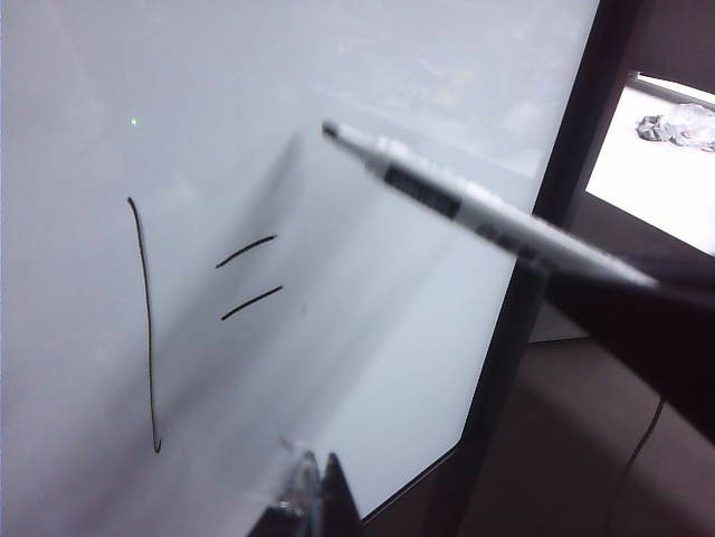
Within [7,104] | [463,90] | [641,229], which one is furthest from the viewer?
[641,229]

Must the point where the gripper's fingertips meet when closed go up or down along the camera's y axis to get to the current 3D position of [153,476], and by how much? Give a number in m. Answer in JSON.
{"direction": "down", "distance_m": 0.059}

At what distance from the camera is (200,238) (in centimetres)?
19.1

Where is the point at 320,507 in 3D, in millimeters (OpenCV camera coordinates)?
(-8, 40, 86)

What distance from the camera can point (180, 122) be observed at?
6.47 inches

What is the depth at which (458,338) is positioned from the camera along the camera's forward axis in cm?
39.6

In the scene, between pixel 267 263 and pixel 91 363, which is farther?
pixel 267 263

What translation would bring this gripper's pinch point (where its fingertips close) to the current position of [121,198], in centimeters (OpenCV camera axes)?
(-7.0, -6.1, 6.9)

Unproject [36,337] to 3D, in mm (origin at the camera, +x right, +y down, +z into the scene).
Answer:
(-109, 22, 168)

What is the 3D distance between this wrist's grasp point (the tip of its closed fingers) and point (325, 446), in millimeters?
258

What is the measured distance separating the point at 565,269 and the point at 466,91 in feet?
0.406

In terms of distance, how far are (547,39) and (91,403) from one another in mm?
281

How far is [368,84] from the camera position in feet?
0.680

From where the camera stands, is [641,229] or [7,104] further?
[641,229]

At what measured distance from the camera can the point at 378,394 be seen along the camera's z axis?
0.351 m

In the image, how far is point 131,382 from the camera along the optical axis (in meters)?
0.204

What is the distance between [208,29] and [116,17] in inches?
1.05

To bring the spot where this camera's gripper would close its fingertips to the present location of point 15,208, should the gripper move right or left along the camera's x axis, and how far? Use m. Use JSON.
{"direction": "left", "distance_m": 0.091}

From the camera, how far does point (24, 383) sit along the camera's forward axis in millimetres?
174

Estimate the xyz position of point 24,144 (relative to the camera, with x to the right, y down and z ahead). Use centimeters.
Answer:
(-9.4, -3.4, 13.9)

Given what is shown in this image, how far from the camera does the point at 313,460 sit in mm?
338

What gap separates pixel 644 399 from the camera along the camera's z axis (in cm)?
148.1

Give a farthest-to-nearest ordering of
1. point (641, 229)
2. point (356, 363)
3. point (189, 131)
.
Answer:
point (641, 229) > point (356, 363) > point (189, 131)

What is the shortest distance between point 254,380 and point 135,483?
0.069 m

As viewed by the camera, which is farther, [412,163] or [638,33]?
[638,33]

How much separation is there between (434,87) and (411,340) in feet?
0.565

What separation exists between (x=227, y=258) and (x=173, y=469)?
117 mm
